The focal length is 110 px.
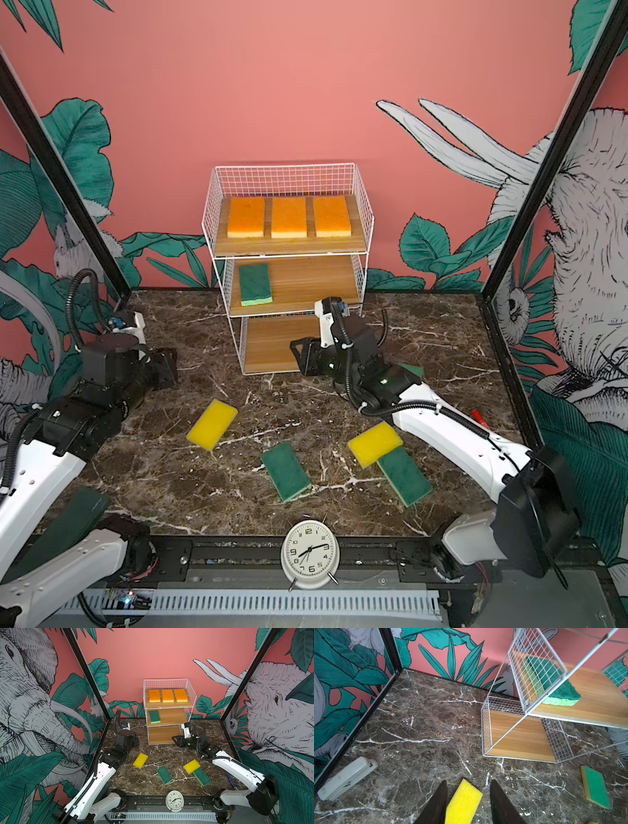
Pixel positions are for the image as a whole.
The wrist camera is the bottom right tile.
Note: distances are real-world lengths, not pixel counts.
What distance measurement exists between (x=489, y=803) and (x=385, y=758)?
33.3 cm

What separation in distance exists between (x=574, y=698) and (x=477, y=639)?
38.4cm

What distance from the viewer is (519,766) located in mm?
402

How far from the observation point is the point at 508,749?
0.411 m

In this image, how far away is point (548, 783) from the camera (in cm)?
39.2

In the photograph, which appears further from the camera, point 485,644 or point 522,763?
point 485,644

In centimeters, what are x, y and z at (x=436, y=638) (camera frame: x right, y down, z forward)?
(-12.7, -31.8, 44.2)

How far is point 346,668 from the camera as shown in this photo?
327 millimetres

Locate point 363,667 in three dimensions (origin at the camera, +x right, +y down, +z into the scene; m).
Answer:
(-0.363, -0.178, 0.381)

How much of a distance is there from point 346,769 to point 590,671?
0.686 m

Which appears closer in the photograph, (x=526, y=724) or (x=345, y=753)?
(x=345, y=753)

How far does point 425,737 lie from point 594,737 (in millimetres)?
813

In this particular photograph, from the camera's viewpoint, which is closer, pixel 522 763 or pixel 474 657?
pixel 522 763

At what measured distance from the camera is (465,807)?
0.292 metres

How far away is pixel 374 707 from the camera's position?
42.9cm

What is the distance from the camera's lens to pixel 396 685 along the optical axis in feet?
1.533

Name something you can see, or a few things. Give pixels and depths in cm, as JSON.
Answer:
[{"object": "yellow sponge", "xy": [463, 801], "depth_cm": 29.7}, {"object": "table", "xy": [424, 729], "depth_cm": 39.7}]

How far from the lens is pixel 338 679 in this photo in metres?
0.310
